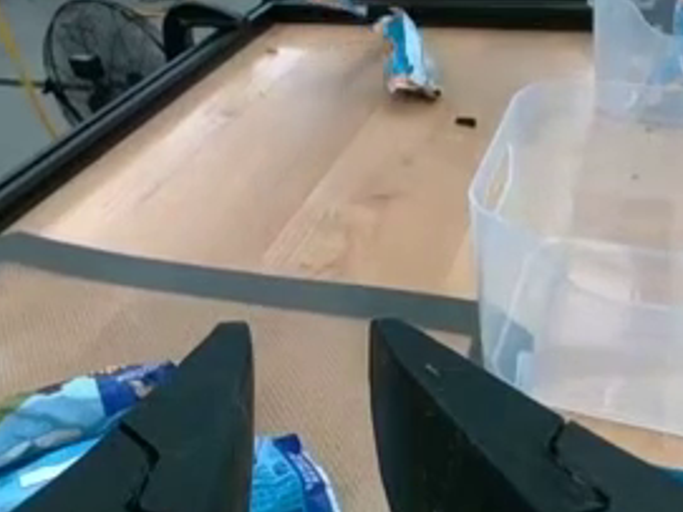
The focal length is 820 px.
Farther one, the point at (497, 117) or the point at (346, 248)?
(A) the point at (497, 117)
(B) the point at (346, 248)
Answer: A
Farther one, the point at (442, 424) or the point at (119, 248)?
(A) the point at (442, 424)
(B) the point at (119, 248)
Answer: B
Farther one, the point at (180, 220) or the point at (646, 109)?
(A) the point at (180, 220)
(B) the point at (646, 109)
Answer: B
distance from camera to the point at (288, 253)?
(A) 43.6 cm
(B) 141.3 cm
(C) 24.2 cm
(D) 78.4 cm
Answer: A
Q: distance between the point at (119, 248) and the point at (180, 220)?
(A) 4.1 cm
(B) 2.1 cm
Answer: A
